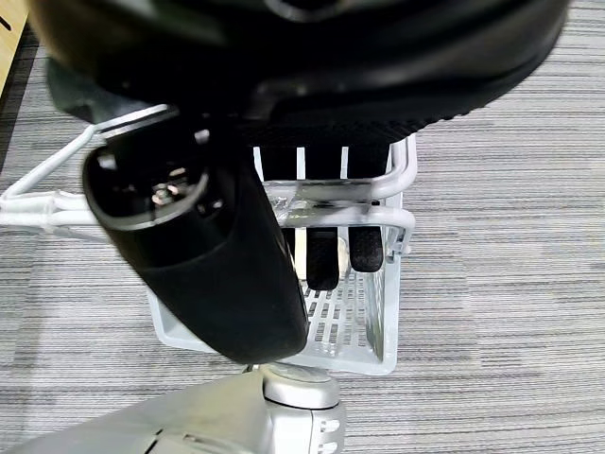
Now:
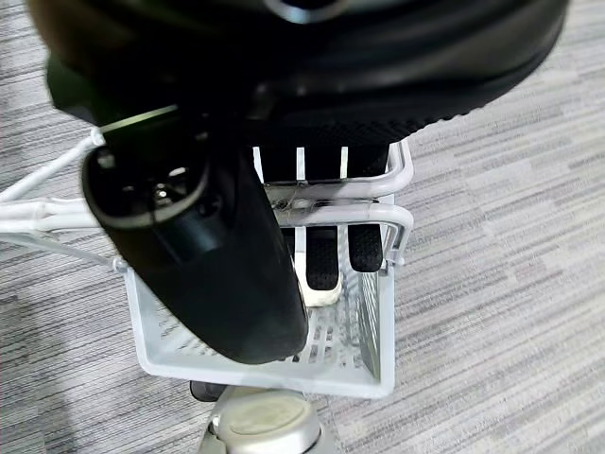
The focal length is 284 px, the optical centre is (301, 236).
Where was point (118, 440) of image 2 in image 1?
[66, 372]
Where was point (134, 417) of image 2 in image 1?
[84, 358]
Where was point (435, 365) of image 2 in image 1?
[359, 419]
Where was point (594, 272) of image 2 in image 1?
[580, 389]
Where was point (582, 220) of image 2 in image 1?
[587, 328]
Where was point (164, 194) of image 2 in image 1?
on the gripper
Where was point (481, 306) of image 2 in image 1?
[430, 379]
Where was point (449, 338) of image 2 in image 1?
[384, 398]
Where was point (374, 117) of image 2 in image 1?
on the gripper
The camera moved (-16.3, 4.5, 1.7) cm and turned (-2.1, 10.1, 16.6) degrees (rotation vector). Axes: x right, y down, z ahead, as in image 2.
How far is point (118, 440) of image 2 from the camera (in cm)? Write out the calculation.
Match in image 1: (66, 372)
Lens distortion: small
Without the rotation = (66, 372) rotated by (2.1, -10.1, -16.6) degrees = (33, 459)
Parallax in x = 33 − 118 = -85 px
Pixels from centre = 33 − 301 = -268 px
Depth = (focal length × move right − pixels from centre × move ahead) ÷ parallax = (284 × (-16.3) − (-268) × 1.7) ÷ (-85) = (-4629.2 − (-455.6)) ÷ (-85) = -4173.6 ÷ (-85) = 49.1 cm
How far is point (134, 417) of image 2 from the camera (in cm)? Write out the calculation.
Match in image 1: (84, 358)
Lens distortion: small
Without the rotation = (84, 358) rotated by (2.1, -10.1, -16.6) degrees = (51, 436)
Parallax in x = 51 − 134 = -83 px
Pixels from centre = 51 − 301 = -250 px
Depth = (focal length × move right − pixels from centre × move ahead) ÷ parallax = (284 × (-16.3) − (-250) × 1.7) ÷ (-83) = (-4629.2 − (-425)) ÷ (-83) = -4204.2 ÷ (-83) = 50.7 cm
